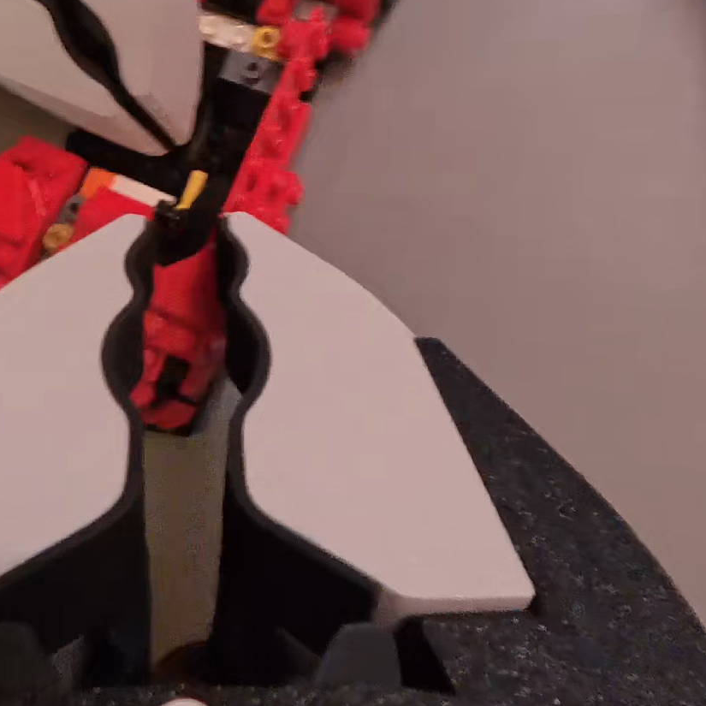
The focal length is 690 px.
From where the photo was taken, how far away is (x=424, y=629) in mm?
69

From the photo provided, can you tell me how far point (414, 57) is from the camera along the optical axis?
167mm

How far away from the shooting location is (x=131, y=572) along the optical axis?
0.253 ft

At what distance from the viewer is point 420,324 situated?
0.552ft

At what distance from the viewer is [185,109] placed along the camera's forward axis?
0.480 feet

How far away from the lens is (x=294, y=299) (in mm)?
103

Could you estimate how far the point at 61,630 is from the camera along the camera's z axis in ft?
0.23

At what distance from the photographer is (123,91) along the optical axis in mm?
138

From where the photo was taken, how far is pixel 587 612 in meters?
0.07
